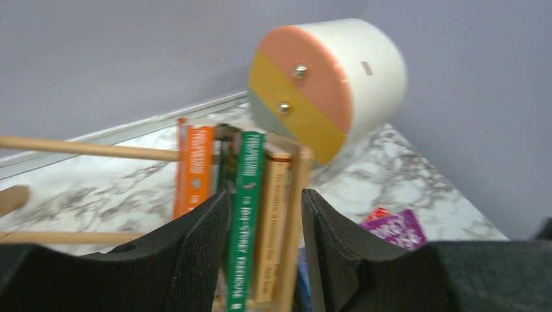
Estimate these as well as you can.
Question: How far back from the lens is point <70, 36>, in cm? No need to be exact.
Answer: 36 centimeters.

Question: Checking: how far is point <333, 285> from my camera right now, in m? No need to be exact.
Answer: 0.08 meters.

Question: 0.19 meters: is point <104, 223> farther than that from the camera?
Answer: Yep.

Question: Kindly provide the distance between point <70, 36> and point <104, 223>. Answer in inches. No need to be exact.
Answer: 10 inches.

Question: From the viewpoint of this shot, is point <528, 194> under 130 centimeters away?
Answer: Yep.

